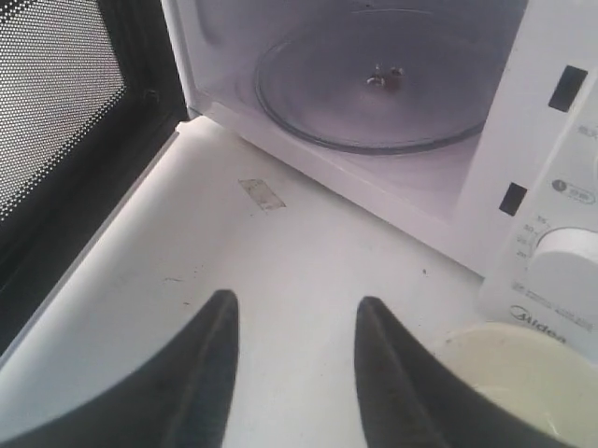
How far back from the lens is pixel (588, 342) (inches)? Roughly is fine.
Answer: ~11 inches.
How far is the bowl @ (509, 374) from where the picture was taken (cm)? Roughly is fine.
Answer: ~29 centimeters.
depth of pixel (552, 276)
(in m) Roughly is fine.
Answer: ~0.25 meters.
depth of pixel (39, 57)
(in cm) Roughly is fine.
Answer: ~33 centimeters.
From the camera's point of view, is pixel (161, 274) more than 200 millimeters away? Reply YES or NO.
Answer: YES.
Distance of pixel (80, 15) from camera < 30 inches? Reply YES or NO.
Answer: YES.
